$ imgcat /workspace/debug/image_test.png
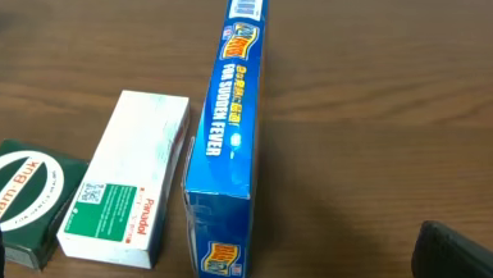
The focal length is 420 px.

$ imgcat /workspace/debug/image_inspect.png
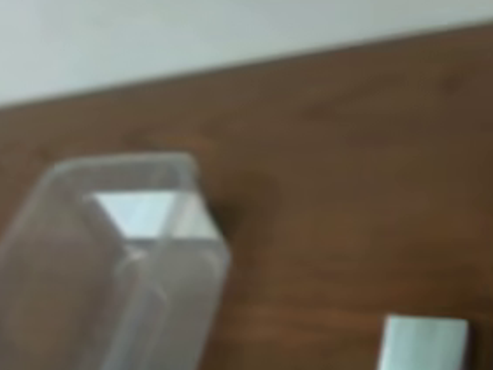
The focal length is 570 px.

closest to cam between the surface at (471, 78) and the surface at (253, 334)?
It looks like the surface at (253, 334) is nearer.

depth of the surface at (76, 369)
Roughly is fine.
I'd estimate 448 mm.

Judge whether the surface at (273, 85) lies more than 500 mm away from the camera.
Yes.

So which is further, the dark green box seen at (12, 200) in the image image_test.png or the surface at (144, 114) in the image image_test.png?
I think the surface at (144, 114) in the image image_test.png.

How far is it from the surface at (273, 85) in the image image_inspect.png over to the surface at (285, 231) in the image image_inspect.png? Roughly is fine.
Just about 197 mm.

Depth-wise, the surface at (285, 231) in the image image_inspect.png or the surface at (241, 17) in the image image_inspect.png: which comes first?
The surface at (285, 231) in the image image_inspect.png is the nearer one.

